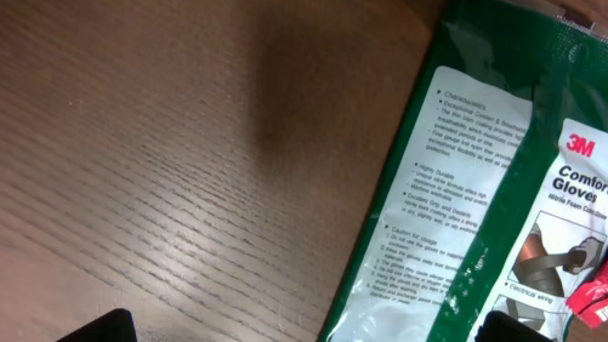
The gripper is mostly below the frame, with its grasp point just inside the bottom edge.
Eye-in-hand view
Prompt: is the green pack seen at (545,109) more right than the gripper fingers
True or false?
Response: True

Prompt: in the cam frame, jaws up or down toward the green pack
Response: Up

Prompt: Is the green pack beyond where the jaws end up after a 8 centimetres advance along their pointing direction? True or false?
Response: True

